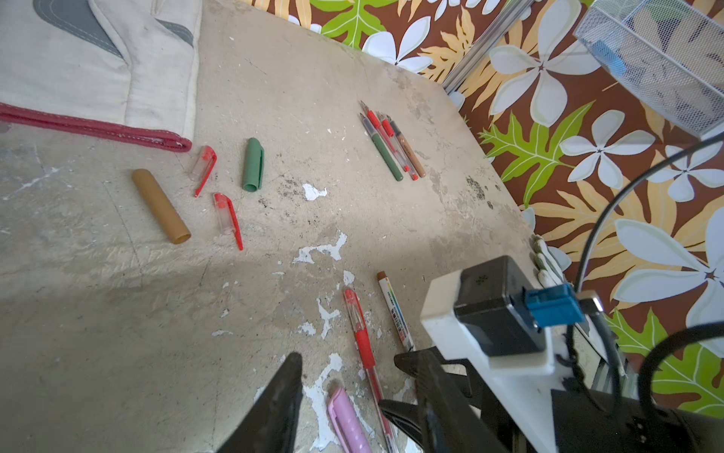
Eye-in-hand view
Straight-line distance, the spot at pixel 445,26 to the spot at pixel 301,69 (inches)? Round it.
17 inches
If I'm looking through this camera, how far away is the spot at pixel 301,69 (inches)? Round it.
15 inches
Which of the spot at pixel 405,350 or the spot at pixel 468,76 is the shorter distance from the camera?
the spot at pixel 405,350
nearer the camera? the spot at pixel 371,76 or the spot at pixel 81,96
the spot at pixel 81,96
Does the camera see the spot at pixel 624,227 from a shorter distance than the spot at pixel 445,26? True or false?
true
